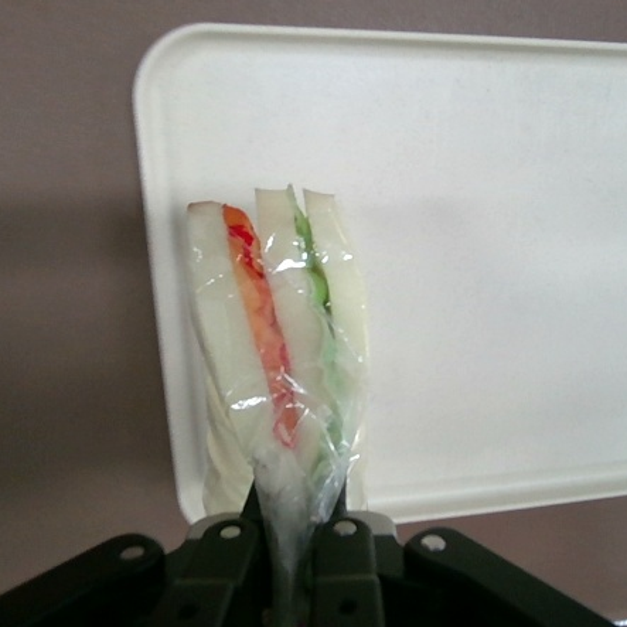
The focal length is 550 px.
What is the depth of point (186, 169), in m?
0.259
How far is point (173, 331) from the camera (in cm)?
28.0
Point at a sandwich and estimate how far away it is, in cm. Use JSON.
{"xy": [282, 365], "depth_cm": 14.8}
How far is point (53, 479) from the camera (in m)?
0.295
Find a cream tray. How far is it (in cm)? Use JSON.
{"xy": [558, 266], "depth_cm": 31.3}
